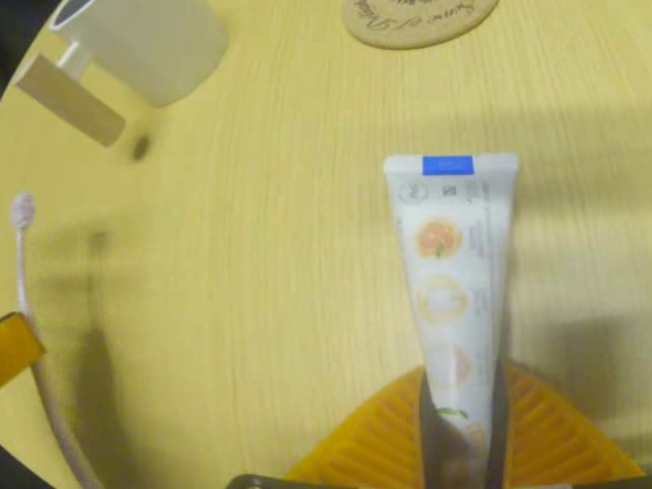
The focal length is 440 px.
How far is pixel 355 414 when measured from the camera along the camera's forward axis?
4.80 inches

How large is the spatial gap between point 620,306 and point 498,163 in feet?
0.253

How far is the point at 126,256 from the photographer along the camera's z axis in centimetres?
24.6

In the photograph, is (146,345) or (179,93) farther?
(179,93)

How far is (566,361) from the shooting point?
13.0 centimetres

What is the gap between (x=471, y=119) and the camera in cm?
16.8

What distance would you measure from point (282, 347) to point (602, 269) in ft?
0.448

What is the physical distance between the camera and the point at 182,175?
239 mm

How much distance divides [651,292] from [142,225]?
0.865 feet

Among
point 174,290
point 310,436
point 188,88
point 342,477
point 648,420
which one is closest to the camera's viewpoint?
point 342,477

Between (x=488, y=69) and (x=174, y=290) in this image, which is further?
(x=174, y=290)

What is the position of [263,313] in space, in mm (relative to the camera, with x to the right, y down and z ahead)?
(-30, 35, 191)

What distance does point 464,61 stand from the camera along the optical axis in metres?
0.177

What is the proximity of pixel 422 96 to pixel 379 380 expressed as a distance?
5.63 inches

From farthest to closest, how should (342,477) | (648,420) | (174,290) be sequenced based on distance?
(174,290)
(648,420)
(342,477)

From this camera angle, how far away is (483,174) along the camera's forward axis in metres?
0.145

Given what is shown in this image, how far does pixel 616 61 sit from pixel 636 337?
141 mm

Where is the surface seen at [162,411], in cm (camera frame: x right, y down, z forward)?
(-9.9, 10.4, 20.9)

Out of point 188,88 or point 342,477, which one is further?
point 188,88

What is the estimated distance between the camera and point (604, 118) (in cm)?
14.1

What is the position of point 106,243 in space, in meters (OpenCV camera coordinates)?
(-0.151, 0.003, 0.260)

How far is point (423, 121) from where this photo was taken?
178 millimetres

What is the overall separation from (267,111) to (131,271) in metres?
0.133
